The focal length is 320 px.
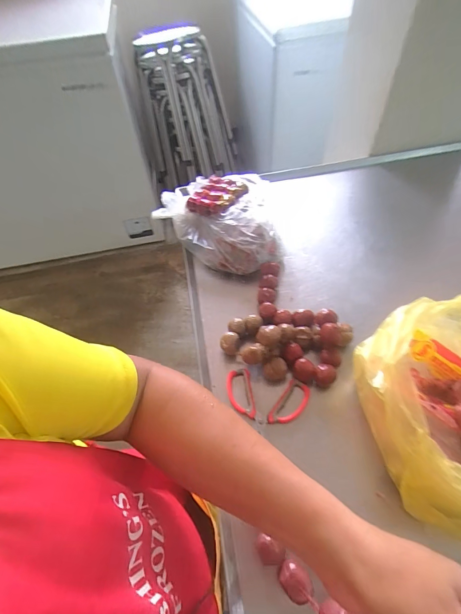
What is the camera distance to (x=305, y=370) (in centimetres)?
49.8

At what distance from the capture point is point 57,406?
9.17 inches

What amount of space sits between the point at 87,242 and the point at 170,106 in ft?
2.660

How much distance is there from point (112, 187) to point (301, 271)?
1.193 metres

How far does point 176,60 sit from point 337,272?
120.4 centimetres

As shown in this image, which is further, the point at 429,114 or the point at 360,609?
the point at 429,114

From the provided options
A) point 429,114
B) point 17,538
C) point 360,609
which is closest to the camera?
point 17,538

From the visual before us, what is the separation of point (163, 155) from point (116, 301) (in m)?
0.762

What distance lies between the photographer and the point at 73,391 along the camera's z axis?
242 millimetres

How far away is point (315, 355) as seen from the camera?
0.558 metres

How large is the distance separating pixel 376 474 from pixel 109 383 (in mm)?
360

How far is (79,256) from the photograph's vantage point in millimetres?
1754

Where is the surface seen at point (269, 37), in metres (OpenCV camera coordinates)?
(0.147, -1.026, 1.229)

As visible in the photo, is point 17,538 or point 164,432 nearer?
point 17,538

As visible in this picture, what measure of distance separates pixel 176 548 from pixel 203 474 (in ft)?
0.305

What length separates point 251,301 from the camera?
604 mm

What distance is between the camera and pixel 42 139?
4.375 ft

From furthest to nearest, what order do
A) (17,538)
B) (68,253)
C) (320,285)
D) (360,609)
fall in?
(68,253) > (320,285) > (360,609) > (17,538)

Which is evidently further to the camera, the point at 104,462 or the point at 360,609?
the point at 104,462

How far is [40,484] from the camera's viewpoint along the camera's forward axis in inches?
7.29

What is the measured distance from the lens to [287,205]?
0.723 m

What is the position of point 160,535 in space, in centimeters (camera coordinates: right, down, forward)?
(-5.9, 19.2, 27.3)

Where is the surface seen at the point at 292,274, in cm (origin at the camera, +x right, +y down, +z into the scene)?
(12.1, -6.4, 63.9)
